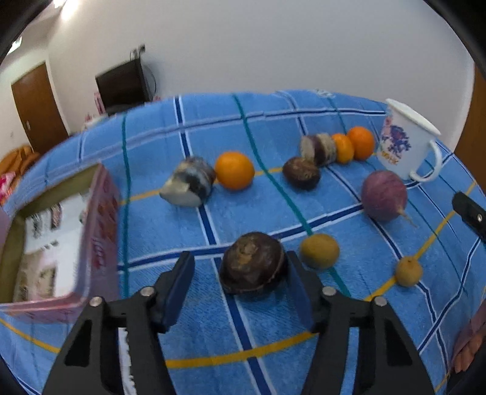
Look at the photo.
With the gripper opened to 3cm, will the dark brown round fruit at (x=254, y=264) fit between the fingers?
nope
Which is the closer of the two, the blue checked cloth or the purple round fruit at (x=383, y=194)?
the blue checked cloth
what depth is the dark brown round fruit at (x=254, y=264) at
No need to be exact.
approx. 10cm
